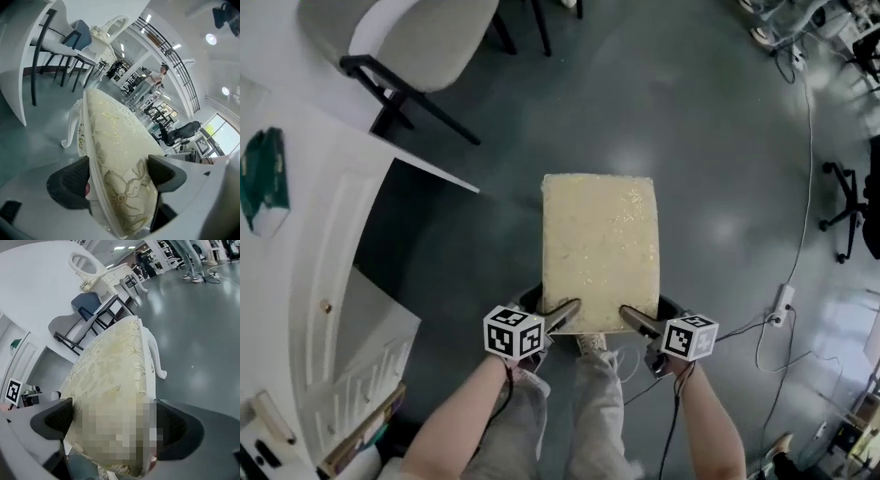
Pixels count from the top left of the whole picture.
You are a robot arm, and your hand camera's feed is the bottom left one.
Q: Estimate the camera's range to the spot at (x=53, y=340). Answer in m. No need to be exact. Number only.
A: 0.85
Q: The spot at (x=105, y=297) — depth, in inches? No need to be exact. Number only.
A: 42
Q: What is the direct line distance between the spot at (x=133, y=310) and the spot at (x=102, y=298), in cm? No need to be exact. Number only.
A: 58
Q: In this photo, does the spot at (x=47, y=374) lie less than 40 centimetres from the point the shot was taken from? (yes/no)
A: no
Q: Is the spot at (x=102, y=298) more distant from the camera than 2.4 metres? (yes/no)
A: no
